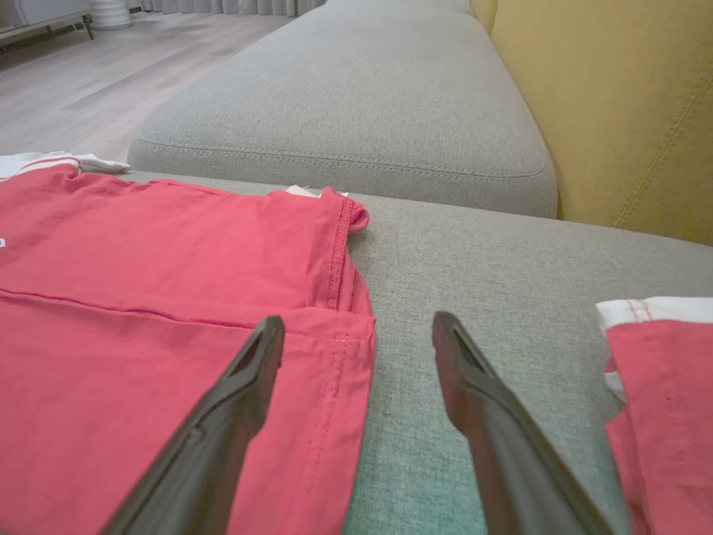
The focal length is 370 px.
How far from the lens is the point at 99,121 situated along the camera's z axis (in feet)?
4.431

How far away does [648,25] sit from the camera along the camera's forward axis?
1.141 feet

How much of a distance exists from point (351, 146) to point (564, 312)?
0.306 m

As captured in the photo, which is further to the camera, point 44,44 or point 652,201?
point 44,44

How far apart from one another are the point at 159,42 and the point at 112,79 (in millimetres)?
760

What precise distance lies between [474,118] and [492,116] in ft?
0.102

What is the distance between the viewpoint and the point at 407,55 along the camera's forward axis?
66.2 centimetres

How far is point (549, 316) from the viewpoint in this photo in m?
0.186

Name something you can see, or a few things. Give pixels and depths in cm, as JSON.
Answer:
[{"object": "garment", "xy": [99, 311], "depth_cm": 16.3}]

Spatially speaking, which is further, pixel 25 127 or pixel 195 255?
pixel 25 127

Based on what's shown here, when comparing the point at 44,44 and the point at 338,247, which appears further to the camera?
the point at 44,44

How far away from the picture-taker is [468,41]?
2.608 feet

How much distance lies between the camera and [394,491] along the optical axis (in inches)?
4.67

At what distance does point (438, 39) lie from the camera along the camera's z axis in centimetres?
77.4

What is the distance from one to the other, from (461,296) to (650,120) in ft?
0.976

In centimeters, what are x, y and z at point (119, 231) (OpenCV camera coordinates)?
(-14.5, -2.2, 22.3)

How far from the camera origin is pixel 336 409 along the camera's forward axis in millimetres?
130

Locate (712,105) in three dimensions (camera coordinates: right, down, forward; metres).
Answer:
(0.289, -0.132, 0.297)
